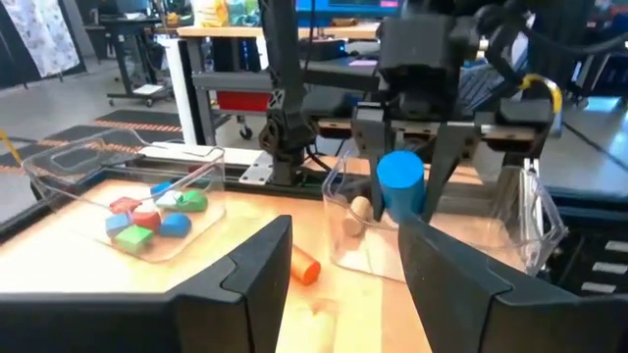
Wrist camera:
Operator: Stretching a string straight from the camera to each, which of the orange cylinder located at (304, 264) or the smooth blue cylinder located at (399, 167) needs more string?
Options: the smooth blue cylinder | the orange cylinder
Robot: the orange cylinder
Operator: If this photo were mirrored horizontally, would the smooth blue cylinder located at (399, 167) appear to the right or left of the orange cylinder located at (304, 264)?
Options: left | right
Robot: left
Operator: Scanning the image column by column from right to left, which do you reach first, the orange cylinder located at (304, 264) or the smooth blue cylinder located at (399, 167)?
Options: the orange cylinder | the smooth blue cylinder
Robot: the smooth blue cylinder
